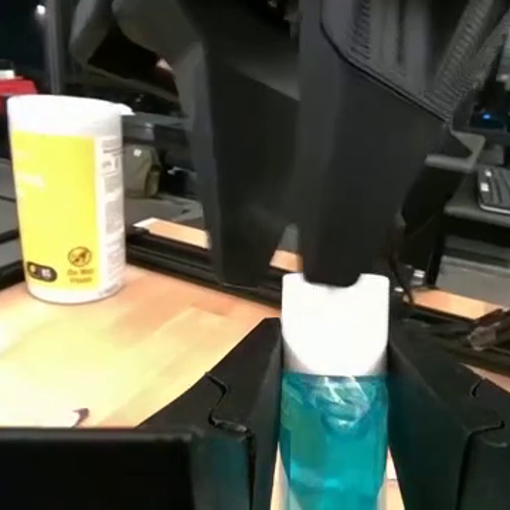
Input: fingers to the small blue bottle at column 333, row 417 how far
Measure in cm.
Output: approximately 2.2 cm
